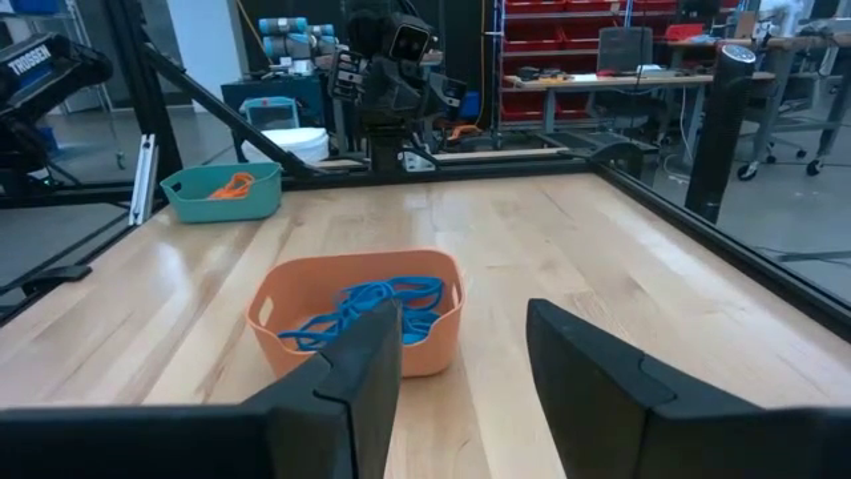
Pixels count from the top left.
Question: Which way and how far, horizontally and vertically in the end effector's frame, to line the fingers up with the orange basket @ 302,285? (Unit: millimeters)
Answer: left: 117 mm; down: 106 mm

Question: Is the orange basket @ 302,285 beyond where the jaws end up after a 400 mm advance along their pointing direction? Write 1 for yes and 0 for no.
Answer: 0

